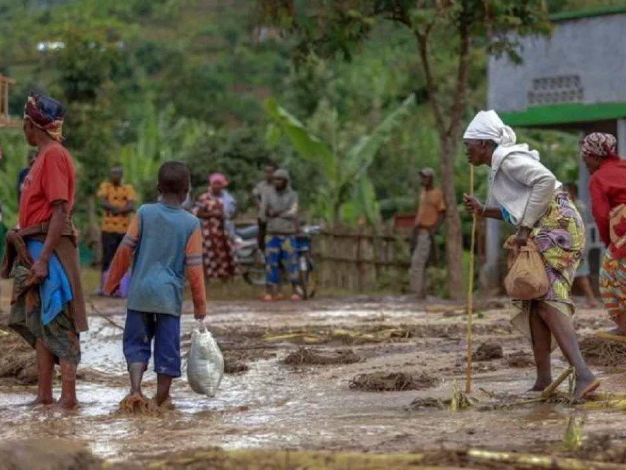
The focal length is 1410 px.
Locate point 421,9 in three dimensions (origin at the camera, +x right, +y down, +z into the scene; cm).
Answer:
(148, -307, 1915)

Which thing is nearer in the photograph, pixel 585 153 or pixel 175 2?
pixel 585 153

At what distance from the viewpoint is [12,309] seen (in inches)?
338

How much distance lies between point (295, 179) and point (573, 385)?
18318mm

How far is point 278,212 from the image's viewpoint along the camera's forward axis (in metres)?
20.2

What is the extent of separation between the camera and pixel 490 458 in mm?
5459

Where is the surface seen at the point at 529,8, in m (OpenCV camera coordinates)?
(2.97, -3.10, 19.24)

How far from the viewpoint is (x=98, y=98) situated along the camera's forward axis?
100 ft

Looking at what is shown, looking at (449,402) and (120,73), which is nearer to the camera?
(449,402)

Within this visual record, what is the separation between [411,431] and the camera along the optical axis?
276 inches

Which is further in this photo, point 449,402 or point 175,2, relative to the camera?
point 175,2

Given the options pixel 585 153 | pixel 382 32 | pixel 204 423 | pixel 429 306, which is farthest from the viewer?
pixel 382 32

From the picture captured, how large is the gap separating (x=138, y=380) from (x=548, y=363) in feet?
8.22

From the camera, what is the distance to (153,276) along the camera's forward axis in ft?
27.3

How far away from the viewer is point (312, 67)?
25.3 m

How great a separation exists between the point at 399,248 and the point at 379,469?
18.1 metres

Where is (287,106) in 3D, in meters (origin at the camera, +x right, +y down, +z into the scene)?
(-0.69, -3.51, 38.55)

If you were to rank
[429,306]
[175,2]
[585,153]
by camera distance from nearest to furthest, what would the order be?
[585,153]
[429,306]
[175,2]

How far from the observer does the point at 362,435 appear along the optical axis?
22.6ft

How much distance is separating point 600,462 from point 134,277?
3785 millimetres

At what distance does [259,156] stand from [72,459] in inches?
827

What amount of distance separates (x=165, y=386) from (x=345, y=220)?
18791mm

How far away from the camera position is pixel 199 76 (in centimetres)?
4881
